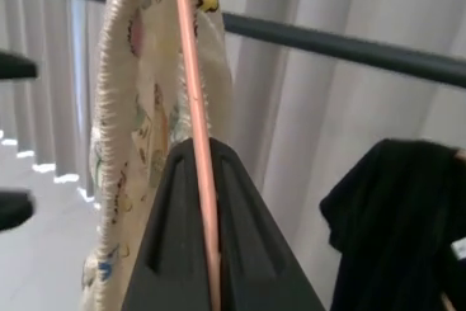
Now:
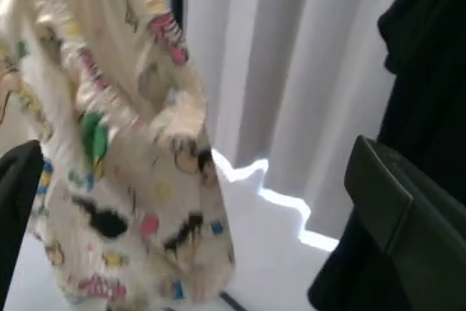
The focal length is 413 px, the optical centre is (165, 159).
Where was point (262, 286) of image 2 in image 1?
out of view
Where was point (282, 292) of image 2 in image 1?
out of view
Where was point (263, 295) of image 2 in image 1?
out of view
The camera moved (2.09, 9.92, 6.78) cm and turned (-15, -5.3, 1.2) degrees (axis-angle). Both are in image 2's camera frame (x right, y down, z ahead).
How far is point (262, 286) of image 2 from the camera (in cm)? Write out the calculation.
In image 1: out of view, so can't triangulate
Estimated depth: about 114.6 cm
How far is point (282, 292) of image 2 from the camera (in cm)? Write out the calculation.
In image 1: out of view, so can't triangulate
Estimated depth: about 112.8 cm
